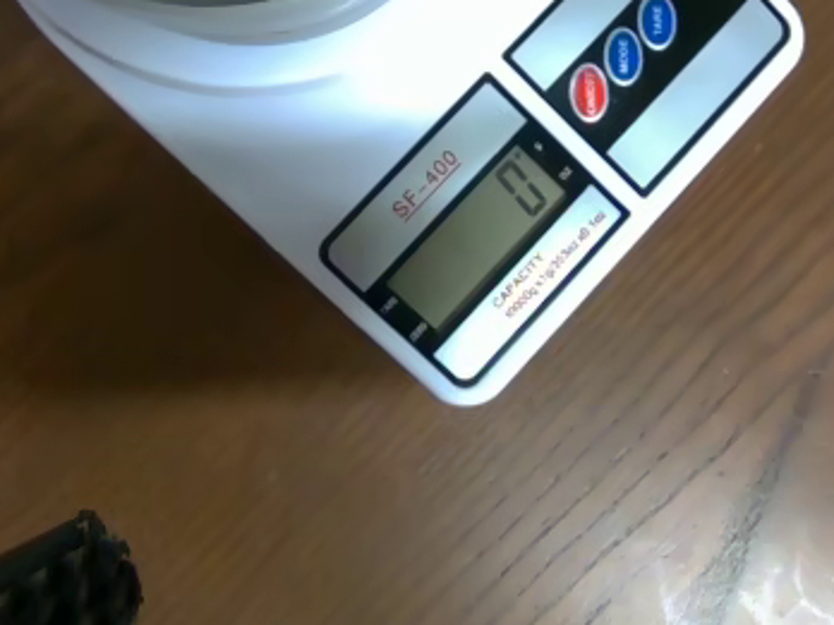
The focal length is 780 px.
<question>Is the blue TARE button at pixel (657,13) less than 80 mm away from the gripper tips or not? True or false?</question>
<answer>False</answer>
<question>As the gripper's camera sees it, which way, up or down, to aim at the scale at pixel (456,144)?</question>
<answer>Up</answer>
<question>What's the depth to the scale?</question>
<answer>About 210 mm</answer>
<question>From the jaws, how far left or right is the scale?</question>
<answer>Left 12 mm</answer>
